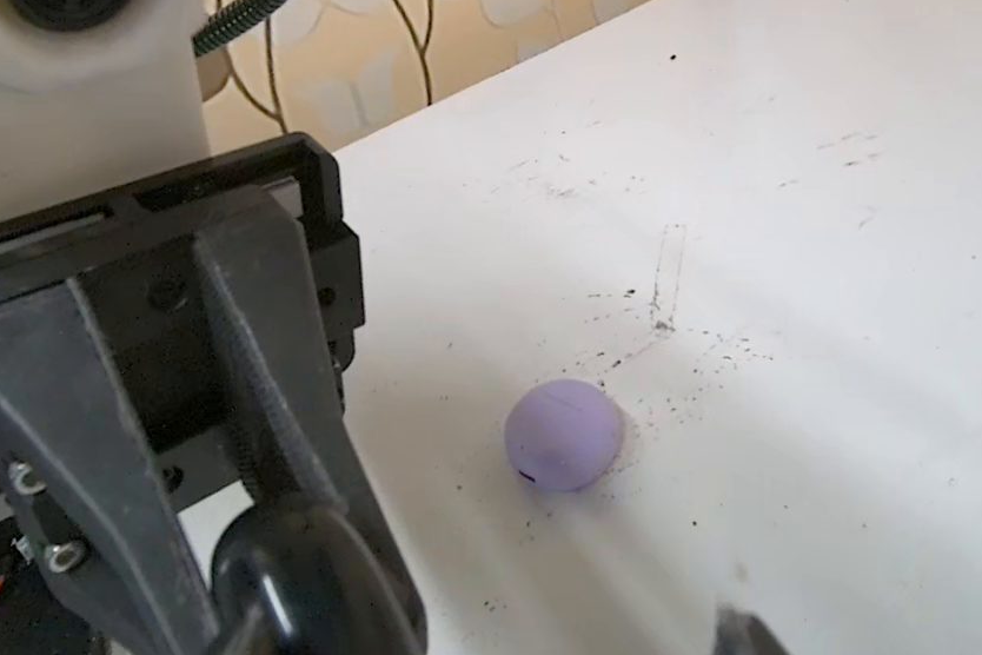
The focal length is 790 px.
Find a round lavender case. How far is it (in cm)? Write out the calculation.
Pixel: (561, 435)
Opposite edges: (504, 435), (621, 435)
Size in pixels = 621 - 504 = 117 px
Actual size ≈ 4.9 cm
Depth = focal length × actual size / size in pixels = 790 × 4.9 / 117 = 33.1 cm
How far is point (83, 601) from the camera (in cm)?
15.3
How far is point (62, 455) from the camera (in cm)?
12.3
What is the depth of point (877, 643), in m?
0.26
